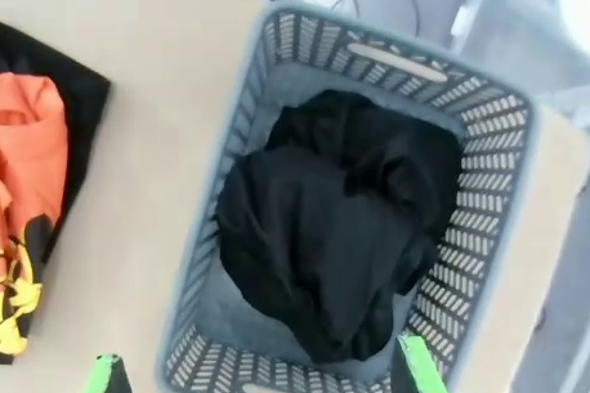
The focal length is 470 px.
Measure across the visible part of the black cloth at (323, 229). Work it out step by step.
Actual size: about 20.3 cm
Opposite edges: (273, 316), (393, 112)
Apparent size = sqrt((393 - 273)^2 + (316 - 112)^2) = 237 px
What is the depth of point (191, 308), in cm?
39.9
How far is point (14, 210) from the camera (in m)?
0.366
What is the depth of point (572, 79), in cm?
126.5
